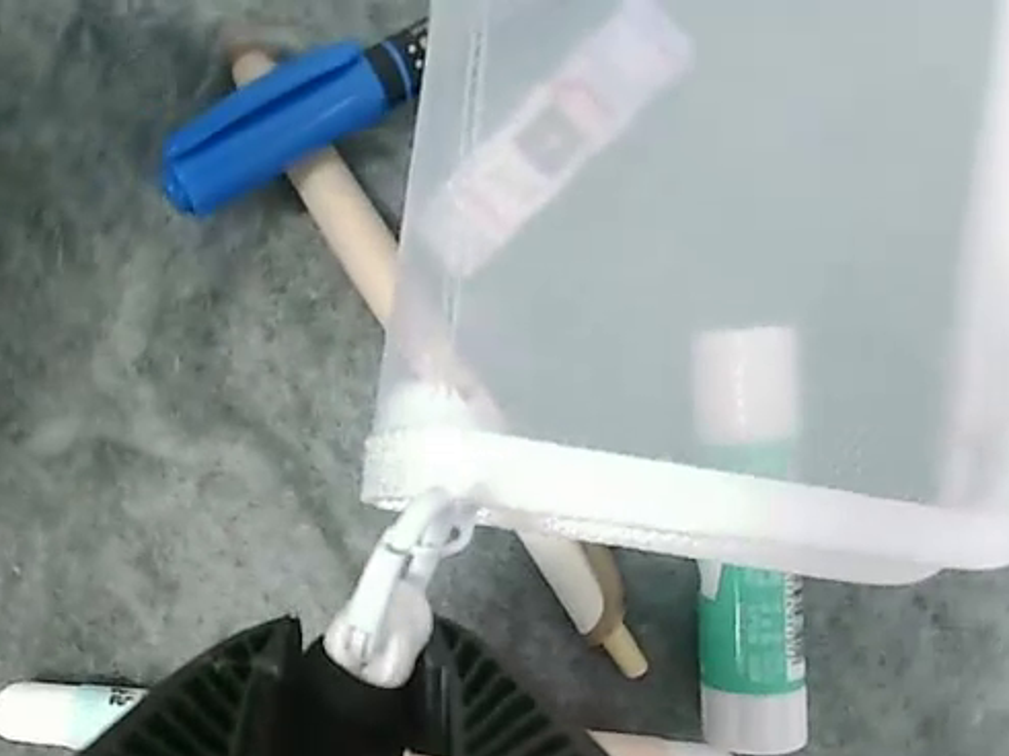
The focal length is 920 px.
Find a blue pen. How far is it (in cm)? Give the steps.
Position in the image: (290, 126)
Edge pixels: (161, 182), (425, 40)
Apparent span = sqrt((425 - 161)**2 + (182 - 40)**2) = 300 px
Actual span ~ 5.7 cm
Depth = focal length * actual span / apparent span = 920 * 5.7 / 300 = 17.5 cm
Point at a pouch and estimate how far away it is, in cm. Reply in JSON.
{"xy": [699, 227], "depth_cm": 18.4}
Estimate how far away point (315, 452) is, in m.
0.18
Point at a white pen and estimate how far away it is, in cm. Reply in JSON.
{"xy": [75, 715], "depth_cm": 17.5}
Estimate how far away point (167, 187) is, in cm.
17.6
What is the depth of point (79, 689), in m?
0.18
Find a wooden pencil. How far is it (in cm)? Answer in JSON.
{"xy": [352, 227], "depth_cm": 17.7}
